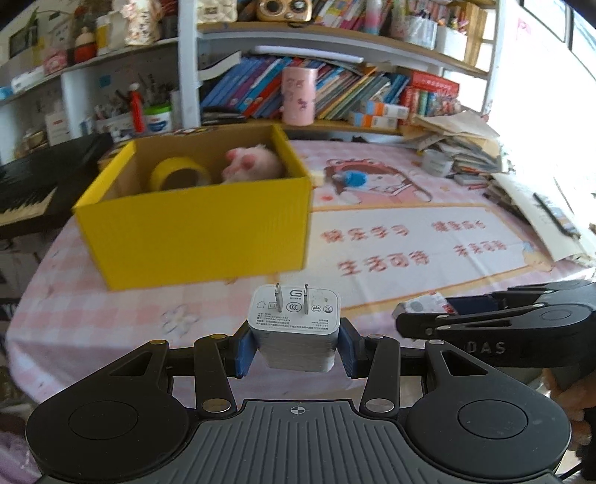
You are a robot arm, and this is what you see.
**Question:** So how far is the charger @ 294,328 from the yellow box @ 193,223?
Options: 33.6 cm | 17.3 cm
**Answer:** 17.3 cm

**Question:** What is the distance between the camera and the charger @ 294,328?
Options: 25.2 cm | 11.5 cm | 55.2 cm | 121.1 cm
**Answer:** 11.5 cm

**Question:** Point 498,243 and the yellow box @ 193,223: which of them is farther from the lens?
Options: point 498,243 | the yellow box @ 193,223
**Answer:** point 498,243

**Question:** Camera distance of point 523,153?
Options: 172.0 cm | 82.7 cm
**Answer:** 82.7 cm

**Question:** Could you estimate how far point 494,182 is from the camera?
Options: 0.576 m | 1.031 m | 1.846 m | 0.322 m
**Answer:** 0.576 m

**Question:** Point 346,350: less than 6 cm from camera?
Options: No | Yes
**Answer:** No

